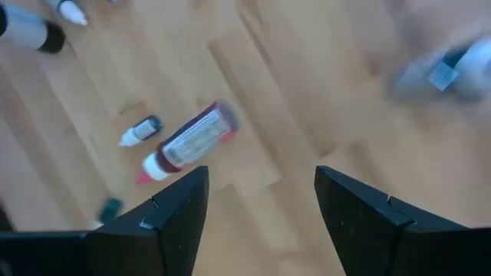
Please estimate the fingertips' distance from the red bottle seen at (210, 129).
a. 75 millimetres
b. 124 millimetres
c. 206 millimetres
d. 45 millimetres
b
